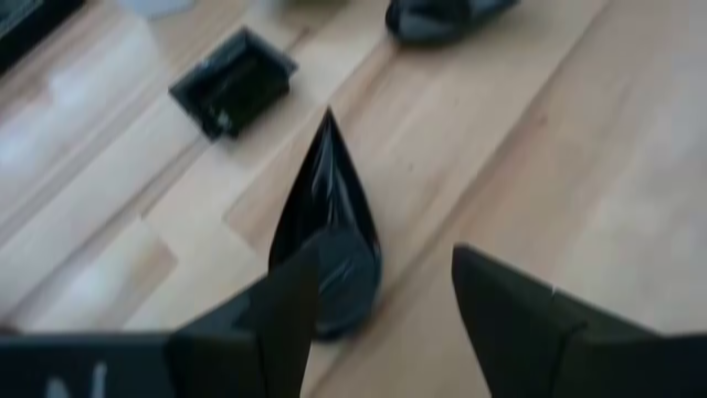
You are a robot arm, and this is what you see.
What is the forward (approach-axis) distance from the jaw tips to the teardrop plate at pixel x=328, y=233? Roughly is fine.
~4 centimetres
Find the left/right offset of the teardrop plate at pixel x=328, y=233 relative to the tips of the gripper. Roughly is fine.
left 2 centimetres
